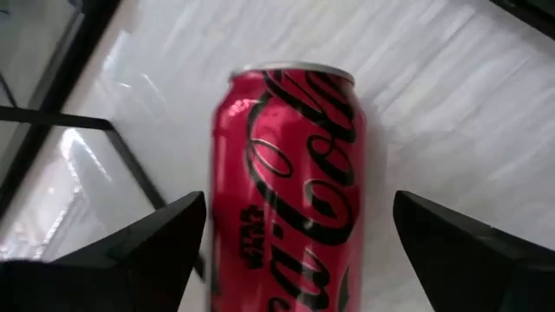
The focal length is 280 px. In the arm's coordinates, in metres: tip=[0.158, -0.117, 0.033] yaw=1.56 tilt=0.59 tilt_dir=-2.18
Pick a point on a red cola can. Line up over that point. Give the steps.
Red cola can: at (290, 187)
Going straight down, the gripper lands at: (303, 203)
Gap right in the picture: about 0.003 m
Gap up in the picture: about 0.008 m
Picture right, in the arm's axes = (cos(yaw), sin(yaw)) = (cos(1.56), sin(1.56)) = (0.011, 1.000)
Picture up, in the arm's axes = (-sin(yaw), cos(yaw)) = (-1.000, 0.011)
Move = gap right * picture right + gap up * picture up = 0.003 * (0.011, 1.000) + 0.008 * (-1.000, 0.011) = (-0.008, 0.003) m
New position = tip + move = (0.158, -0.117) + (-0.008, 0.003) = (0.150, -0.114) m
Length of the move = sqrt((-0.008)^2 + 0.003^2) = 0.009 m
Lined up before moving (within 0.02 m)? 0.009 < 0.02, so yes
